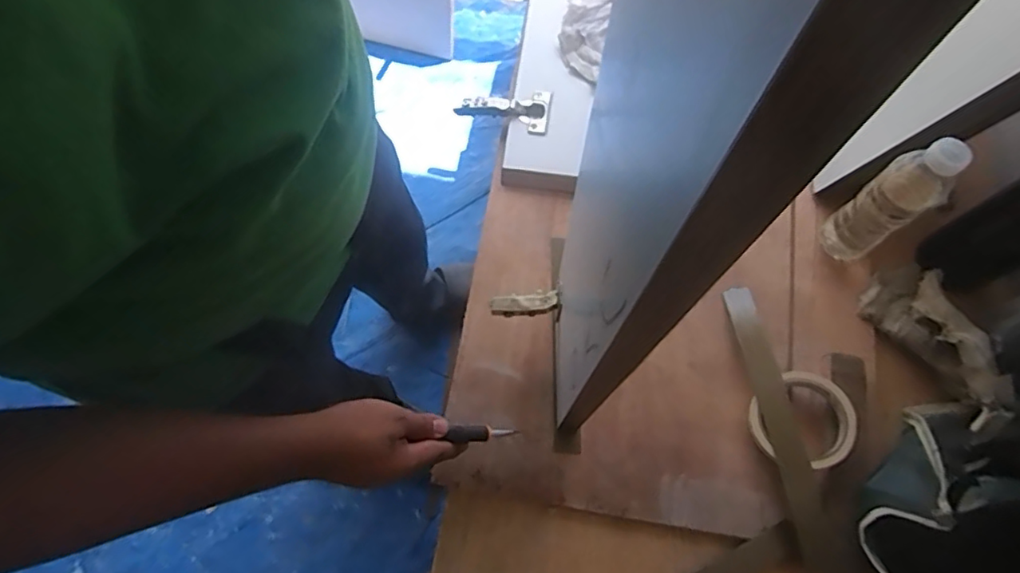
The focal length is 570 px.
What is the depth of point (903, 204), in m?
0.557
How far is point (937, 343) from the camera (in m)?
0.581
